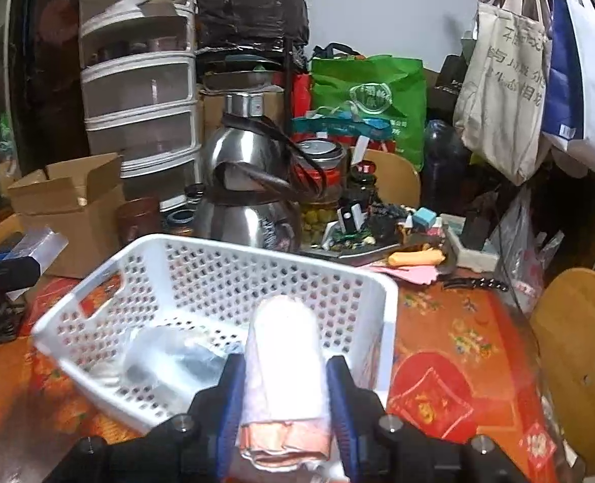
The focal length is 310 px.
<question>Is a white basket visible? (Y/N)</question>
<answer>Y</answer>
<question>Locate the tablecloth with one point. Answer 'none' if you can't see it.</question>
<answer>451,340</answer>
<question>Now find how far the white-and-pink roll at 286,380 is from point 515,125. No need to be exact. Reply in plain English. Answer 'none' if you can't see it.</question>
<answer>The segment joining point 515,125 and the white-and-pink roll at 286,380 has a length of 0.70 m.</answer>
<question>Next: point 110,373 or point 256,52, which is closer to the camera? Reply in plain English.</question>
<answer>Between point 110,373 and point 256,52, the one closer to the camera is point 110,373.</answer>
<question>Where along the depth axis is point 29,175, counting from the camera? No need to be exact. Reply in plain English.</question>
<answer>Point 29,175 sits 0.45 m from the camera.</answer>
